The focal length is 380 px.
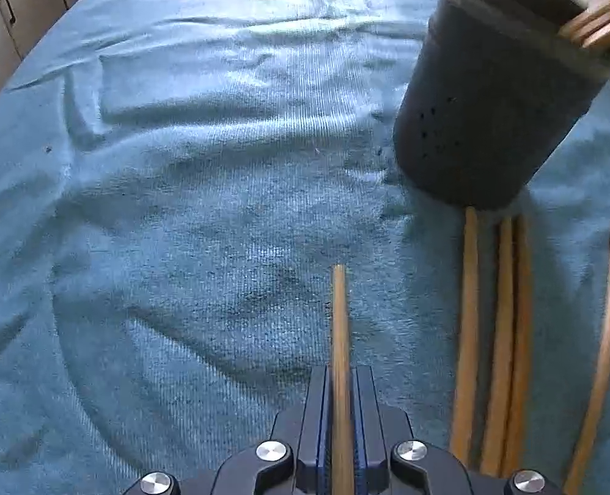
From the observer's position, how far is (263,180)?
0.571ft

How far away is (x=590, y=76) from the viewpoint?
9.0 cm

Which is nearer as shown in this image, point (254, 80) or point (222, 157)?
point (222, 157)

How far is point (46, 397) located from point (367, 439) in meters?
0.132

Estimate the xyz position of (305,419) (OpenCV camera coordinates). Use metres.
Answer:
(-0.001, 0.042, 0.086)

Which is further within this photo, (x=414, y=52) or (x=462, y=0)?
(x=414, y=52)

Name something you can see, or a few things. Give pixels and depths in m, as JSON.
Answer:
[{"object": "blue towel", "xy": [162, 179], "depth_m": 0.174}]

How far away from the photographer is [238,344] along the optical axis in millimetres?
136

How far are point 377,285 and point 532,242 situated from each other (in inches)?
3.42

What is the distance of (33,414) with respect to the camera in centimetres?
11.6

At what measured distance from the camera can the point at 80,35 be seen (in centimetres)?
26.6

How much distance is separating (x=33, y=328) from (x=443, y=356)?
17.8 cm

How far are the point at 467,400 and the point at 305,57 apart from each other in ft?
0.731

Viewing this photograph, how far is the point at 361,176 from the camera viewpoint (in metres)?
0.177

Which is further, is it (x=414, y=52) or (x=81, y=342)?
(x=414, y=52)

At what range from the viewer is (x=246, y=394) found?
0.416ft

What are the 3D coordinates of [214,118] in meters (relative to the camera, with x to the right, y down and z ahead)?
(-0.051, -0.072, 0.196)

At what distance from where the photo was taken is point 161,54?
9.25 inches
